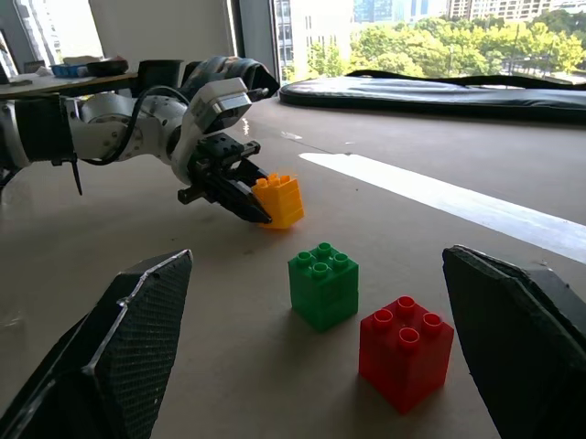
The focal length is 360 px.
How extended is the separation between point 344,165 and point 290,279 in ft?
0.867

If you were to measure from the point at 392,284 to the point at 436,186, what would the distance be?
17.8 centimetres

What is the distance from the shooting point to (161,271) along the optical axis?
81 mm

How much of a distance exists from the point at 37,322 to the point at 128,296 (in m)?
0.228

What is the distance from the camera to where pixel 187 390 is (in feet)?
0.617

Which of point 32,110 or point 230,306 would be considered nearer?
point 230,306

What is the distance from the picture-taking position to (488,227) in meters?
0.306

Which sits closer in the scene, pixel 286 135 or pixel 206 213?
pixel 206 213

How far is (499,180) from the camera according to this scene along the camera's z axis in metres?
0.386

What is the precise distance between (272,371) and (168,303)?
13.2cm

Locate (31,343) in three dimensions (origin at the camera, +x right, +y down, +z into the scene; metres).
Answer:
(-0.160, 0.078, 0.225)

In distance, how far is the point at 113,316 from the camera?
6.5 centimetres

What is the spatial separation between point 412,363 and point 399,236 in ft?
0.533

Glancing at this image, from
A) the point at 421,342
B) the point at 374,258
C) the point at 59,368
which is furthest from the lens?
the point at 374,258

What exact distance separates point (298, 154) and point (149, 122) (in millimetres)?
213

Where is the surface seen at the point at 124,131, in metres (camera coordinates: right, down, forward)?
(-0.161, -0.087, 0.357)

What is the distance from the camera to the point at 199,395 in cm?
18.6

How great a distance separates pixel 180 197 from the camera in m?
0.348

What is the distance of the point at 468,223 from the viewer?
0.315 meters

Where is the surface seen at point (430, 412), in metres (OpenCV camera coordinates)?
(0.068, 0.092, 0.171)

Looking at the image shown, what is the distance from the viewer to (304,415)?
0.174 metres

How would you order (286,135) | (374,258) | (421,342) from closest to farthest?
(421,342), (374,258), (286,135)

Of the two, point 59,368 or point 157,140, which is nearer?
point 59,368
